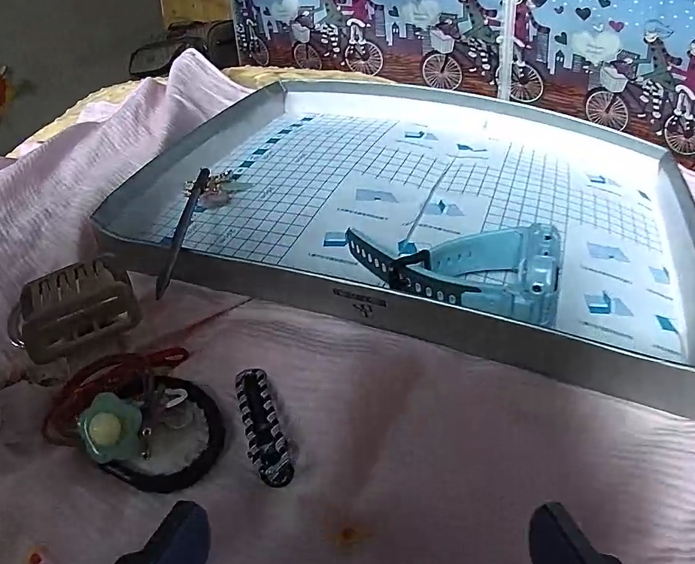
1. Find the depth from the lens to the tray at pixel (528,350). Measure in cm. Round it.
18 cm
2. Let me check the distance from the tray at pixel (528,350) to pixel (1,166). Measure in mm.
576 mm
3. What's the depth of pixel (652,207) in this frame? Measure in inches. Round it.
11 in
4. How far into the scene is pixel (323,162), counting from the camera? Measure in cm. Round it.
33 cm
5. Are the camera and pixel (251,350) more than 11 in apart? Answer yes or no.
no
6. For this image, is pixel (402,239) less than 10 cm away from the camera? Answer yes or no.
no
